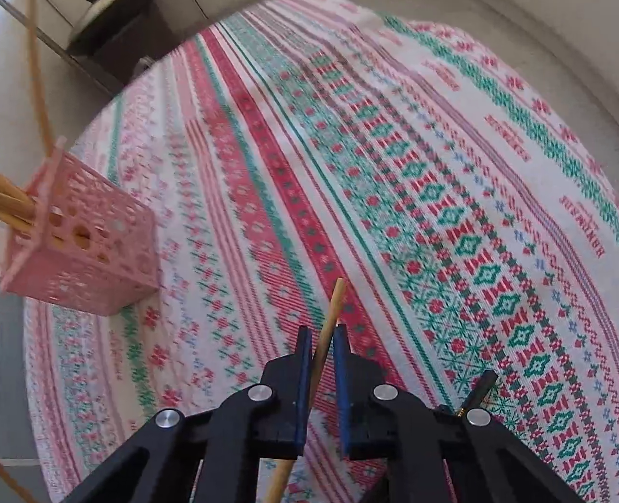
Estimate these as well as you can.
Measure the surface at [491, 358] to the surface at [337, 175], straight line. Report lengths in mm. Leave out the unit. 129
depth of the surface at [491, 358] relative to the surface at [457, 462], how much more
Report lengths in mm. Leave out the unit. 58
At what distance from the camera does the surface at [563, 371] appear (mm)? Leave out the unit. 97
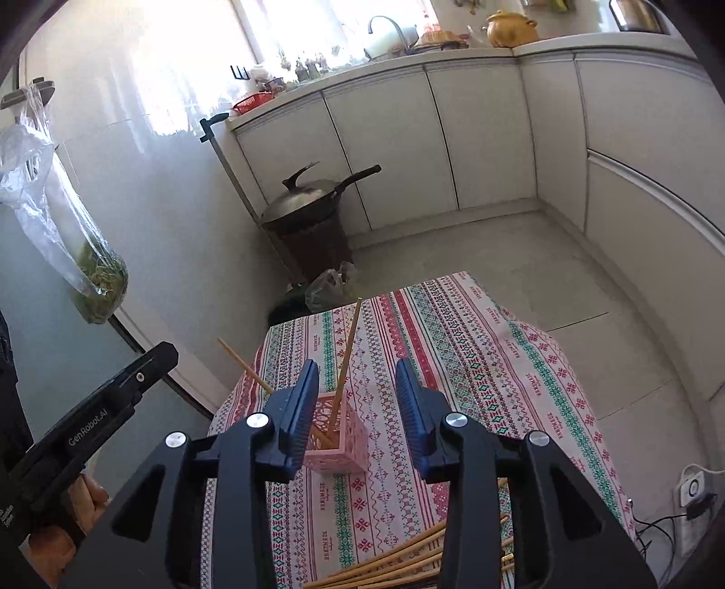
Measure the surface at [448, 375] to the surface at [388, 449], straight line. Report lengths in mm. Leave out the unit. 133
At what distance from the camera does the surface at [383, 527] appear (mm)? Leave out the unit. 244
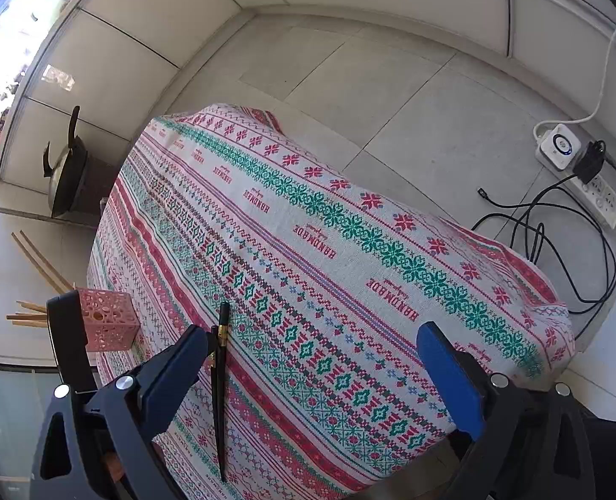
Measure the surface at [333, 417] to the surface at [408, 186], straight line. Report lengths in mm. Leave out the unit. 389
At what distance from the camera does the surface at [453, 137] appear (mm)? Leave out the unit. 396
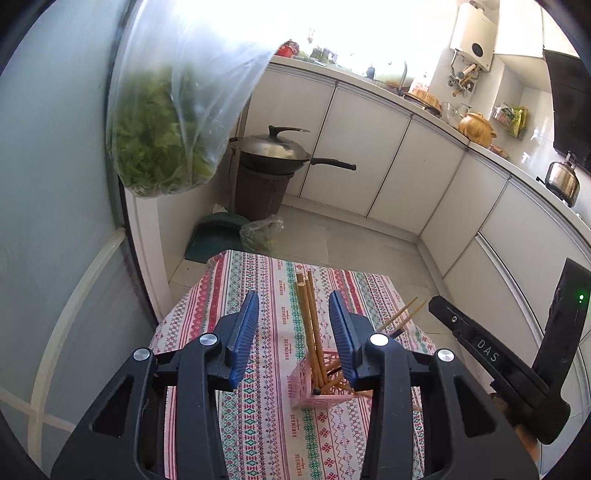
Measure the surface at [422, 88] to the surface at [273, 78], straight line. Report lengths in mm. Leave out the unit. 1132
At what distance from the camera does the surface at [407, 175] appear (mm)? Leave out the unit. 1088
